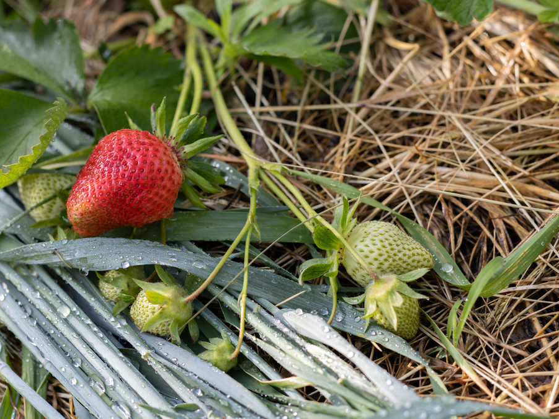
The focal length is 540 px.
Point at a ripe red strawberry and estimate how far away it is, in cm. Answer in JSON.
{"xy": [136, 177], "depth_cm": 15.0}
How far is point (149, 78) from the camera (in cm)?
20.8
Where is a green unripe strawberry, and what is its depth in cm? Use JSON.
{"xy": [383, 251], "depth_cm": 14.7}
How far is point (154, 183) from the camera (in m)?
0.152
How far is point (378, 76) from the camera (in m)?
0.222
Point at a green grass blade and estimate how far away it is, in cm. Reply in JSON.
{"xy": [409, 225], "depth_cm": 16.9}
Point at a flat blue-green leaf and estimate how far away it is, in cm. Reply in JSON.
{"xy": [205, 267], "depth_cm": 15.9}
